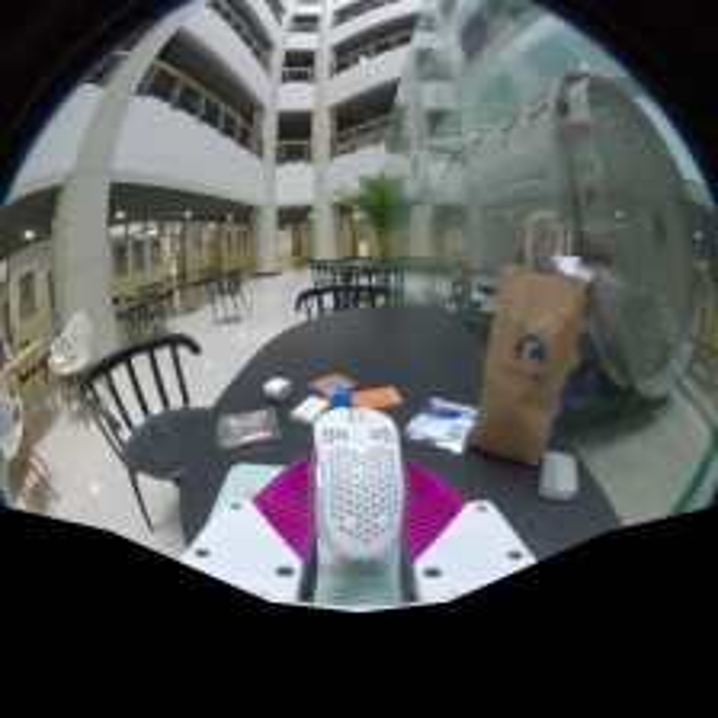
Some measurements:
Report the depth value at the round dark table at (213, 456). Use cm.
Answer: The depth is 40.0 centimetres.
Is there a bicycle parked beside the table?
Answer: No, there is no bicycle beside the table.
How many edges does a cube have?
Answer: Twelve edges
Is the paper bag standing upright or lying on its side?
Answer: Standing upright
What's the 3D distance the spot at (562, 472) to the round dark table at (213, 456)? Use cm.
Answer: ~55.8 centimetres
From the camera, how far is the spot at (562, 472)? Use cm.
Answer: I'd estimate 31.3 centimetres.
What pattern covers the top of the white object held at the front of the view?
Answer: It is covered with a pattern of many small holes.
